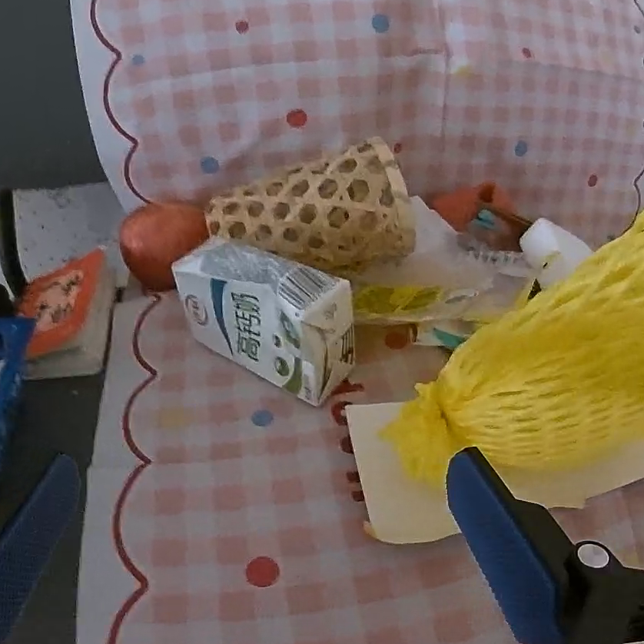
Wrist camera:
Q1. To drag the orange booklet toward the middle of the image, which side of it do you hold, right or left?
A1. right

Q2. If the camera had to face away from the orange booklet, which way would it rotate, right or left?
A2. right

